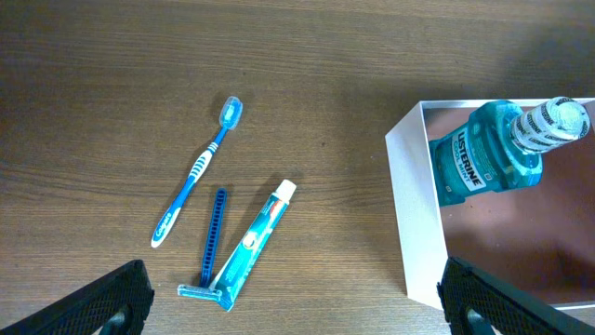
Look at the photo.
To face the toothpaste tube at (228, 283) head-on, the arm should shift in its camera frame down.
The distance from the fingertips to the mouthwash bottle is two hundred twenty-two millimetres.
Measured from the fingertips, the toothbrush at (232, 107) is two hundred eighty-two millimetres away.
The approach depth from the fingertips to the toothpaste tube is about one hundred fifty-two millimetres.
